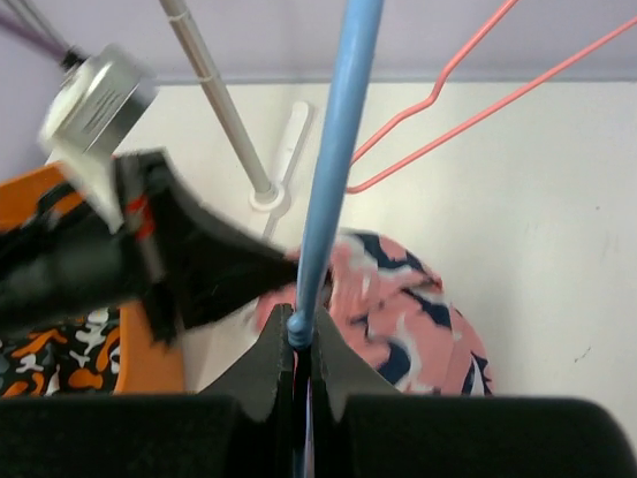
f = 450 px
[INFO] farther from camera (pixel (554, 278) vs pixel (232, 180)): Pixel (232, 180).
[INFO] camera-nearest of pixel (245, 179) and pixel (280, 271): Pixel (280, 271).
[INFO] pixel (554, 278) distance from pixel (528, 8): 36 cm.
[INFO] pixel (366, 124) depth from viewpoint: 71 cm.
